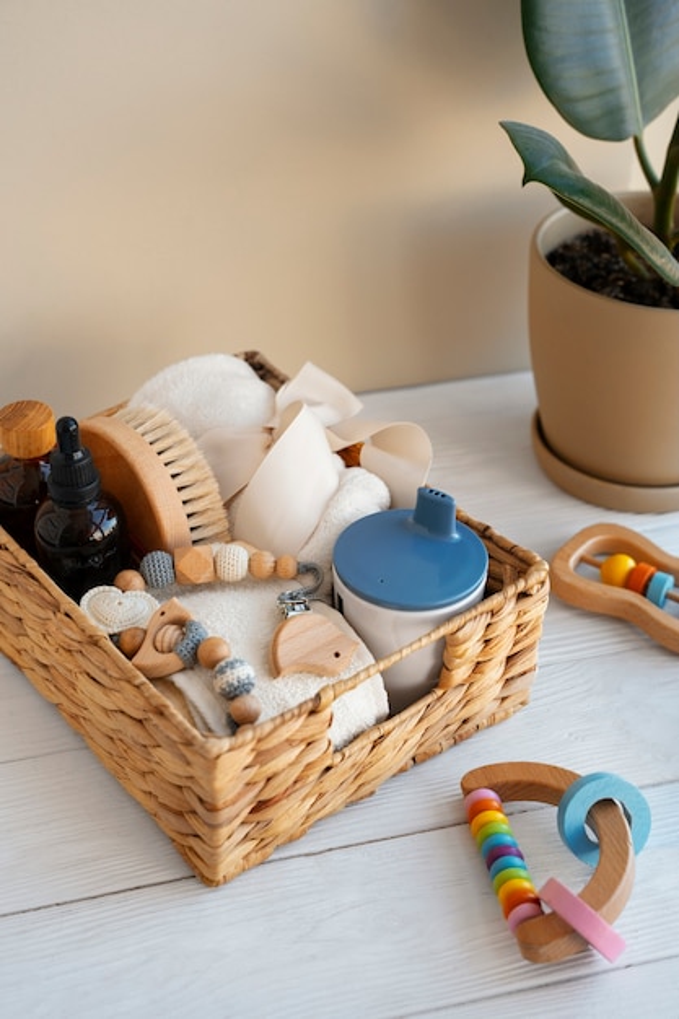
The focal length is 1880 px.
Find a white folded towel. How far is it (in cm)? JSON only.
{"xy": [253, 645], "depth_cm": 93.6}
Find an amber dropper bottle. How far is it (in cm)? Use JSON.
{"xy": [78, 520], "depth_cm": 95.5}
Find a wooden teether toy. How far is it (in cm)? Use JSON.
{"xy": [572, 817], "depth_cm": 91.5}
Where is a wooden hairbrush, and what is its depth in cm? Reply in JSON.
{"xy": [157, 477], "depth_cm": 98.1}
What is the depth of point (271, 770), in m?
0.879
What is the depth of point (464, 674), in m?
0.955
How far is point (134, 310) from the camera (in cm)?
117.0
